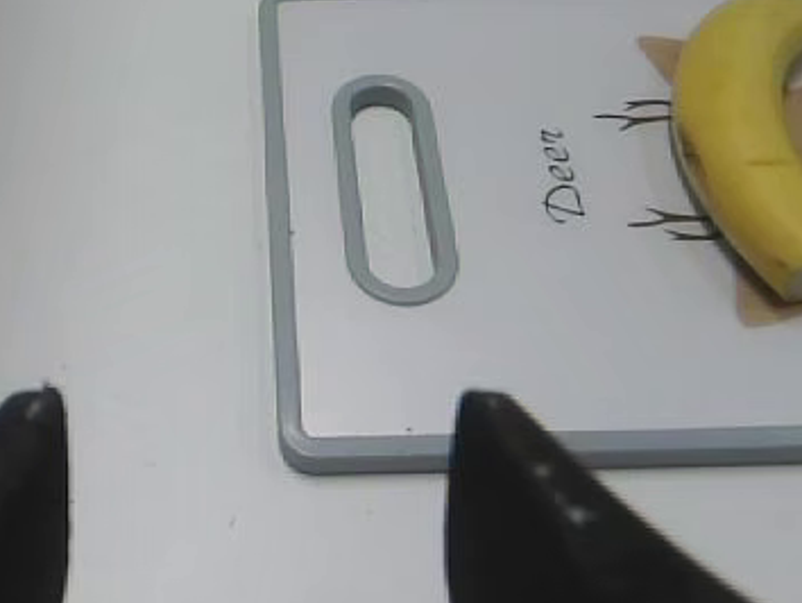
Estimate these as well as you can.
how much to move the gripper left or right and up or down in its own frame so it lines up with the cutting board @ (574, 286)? Move the gripper 4.5 in right and 3.9 in down.
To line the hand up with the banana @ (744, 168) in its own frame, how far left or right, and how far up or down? To center the banana @ (744, 168) on the tool axis, the gripper moves 6.7 in right and 2.3 in down.
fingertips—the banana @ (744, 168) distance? The banana @ (744, 168) is 12.6 in away.
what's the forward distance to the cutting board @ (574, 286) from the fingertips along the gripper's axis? Looks like 9.9 in.
